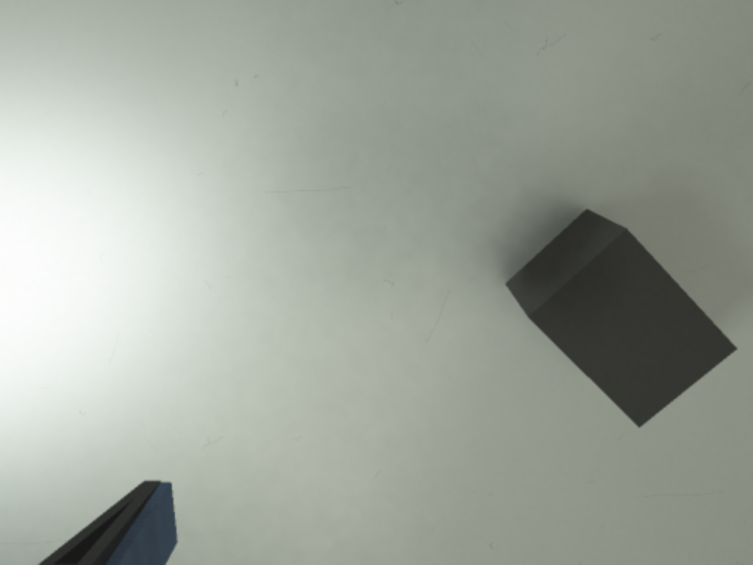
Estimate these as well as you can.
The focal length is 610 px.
> is the spot at pixel x=497, y=324 left of the jaws
Yes or no?
no
> From the tips of the fingers, how far forward along the approach axis is the block? Reply in plain English.
Looks like 59mm.
> With respect to the gripper, is the block located on the left or on the right? Reply in plain English.
From what I can see, right.
